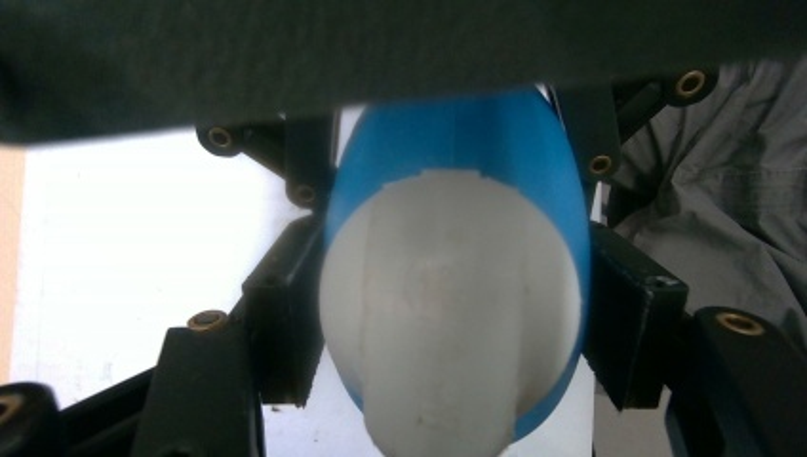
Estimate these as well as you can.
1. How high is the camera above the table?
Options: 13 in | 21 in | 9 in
13 in
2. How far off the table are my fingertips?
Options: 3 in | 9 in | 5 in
9 in
